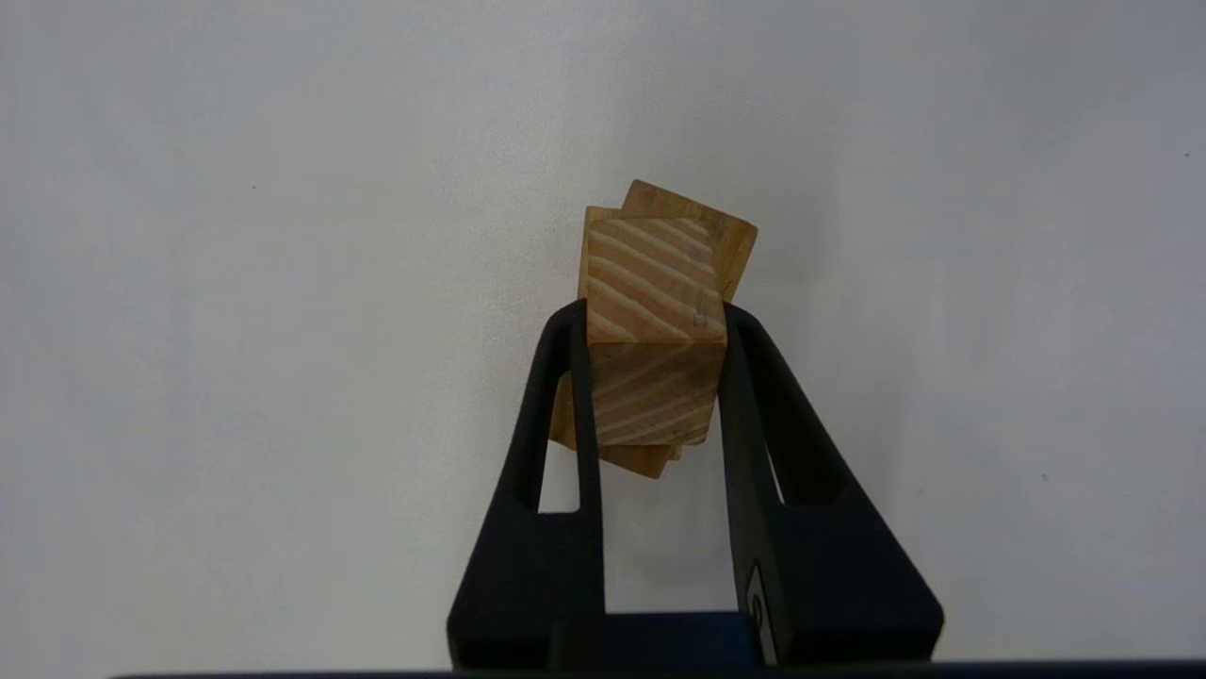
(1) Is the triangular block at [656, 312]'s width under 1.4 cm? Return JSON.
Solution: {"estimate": false}
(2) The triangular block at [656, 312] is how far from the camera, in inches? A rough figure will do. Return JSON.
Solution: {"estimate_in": 5}
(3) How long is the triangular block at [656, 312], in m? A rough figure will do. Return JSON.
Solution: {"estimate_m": 0.05}
